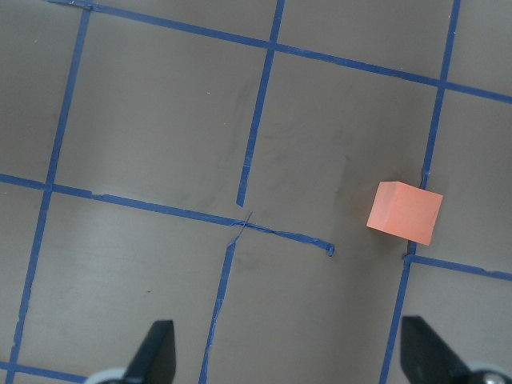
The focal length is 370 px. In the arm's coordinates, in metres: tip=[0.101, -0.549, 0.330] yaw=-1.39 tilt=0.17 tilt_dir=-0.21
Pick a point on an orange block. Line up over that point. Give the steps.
Orange block: pixel (404, 210)
Spot straight below the gripper: (253, 251)
Offset right in the image ≈ 0.177 m
Offset up in the image ≈ 0.049 m
Image right, in the arm's axes = (cos(yaw), sin(yaw)) = (cos(-1.39), sin(-1.39)) = (0.180, -0.984)
Image up, in the arm's axes = (-sin(yaw), cos(yaw)) = (0.984, 0.180)
Move = offset right · image right + offset up · image up = 0.177 · (0.180, -0.984) + 0.049 · (0.984, 0.180) = (0.080, -0.165) m
New position = tip + move = (0.101, -0.549) + (0.080, -0.165) = (0.181, -0.714) m
Length of the move = √(0.080² + (-0.165)²) = 0.183 m
Lined up to begin with (within 0.02 m)? 0.183 ≥ 0.02, so no
